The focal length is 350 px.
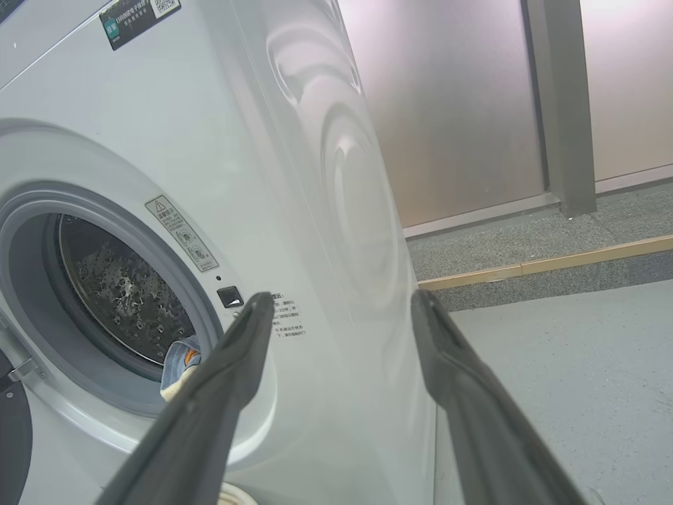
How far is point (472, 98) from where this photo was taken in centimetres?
102.3

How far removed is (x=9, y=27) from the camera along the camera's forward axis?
10.63 inches

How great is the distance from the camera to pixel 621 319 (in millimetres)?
757

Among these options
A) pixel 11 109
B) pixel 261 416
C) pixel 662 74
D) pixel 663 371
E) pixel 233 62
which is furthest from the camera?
pixel 662 74

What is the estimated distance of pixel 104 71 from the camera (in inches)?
10.40

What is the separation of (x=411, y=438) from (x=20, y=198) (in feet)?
1.88

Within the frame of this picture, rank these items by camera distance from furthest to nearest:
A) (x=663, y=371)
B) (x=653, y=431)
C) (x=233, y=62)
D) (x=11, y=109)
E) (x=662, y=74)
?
(x=662, y=74) → (x=663, y=371) → (x=653, y=431) → (x=11, y=109) → (x=233, y=62)

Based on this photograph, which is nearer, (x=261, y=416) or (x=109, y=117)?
(x=109, y=117)

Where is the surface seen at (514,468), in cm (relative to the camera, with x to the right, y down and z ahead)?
(3.2, 3.8, 6.0)

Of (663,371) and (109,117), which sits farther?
(663,371)

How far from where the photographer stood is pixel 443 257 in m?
1.04

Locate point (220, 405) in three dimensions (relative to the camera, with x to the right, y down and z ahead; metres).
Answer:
(-0.024, 0.032, 0.072)

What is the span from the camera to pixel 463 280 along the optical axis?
0.95 metres

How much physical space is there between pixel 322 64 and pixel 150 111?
0.24m

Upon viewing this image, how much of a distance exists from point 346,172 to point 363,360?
8.97 inches

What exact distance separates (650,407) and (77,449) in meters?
0.97

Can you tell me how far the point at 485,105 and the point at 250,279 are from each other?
1000 millimetres

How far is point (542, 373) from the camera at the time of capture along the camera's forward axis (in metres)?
0.71

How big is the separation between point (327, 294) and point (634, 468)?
1.851ft

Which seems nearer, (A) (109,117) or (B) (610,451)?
(A) (109,117)

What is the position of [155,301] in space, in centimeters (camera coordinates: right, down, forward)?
(-28.5, 7.8, 54.7)

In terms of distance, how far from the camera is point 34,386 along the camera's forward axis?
53.3cm

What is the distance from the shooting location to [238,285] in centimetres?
34.4
